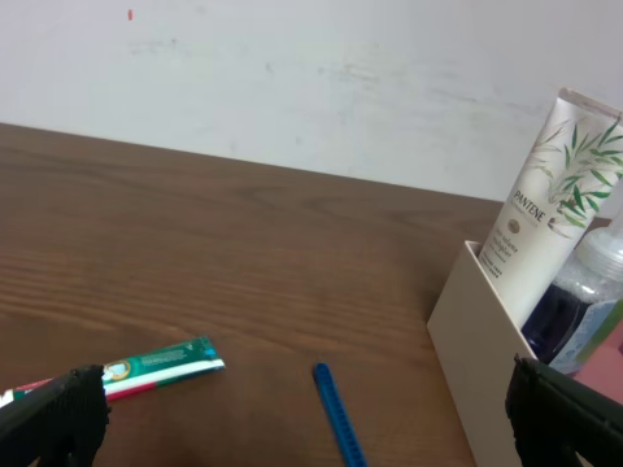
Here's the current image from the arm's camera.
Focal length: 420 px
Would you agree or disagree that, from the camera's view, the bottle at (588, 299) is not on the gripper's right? disagree
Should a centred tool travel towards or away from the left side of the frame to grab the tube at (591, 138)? away from
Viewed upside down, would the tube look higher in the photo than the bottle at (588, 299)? no
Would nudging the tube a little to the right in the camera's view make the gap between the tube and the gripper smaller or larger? larger
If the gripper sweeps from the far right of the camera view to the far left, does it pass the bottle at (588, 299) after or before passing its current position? before
